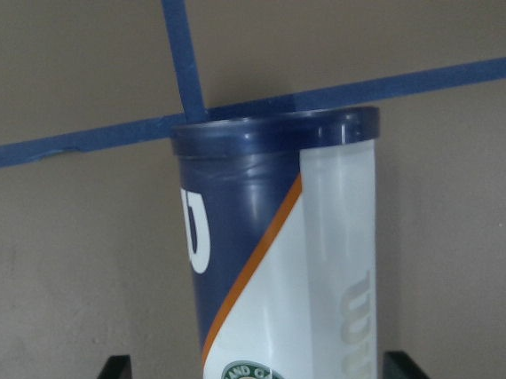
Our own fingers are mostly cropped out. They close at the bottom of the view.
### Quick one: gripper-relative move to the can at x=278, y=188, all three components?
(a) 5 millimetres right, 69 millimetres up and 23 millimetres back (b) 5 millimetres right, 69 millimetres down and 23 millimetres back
a

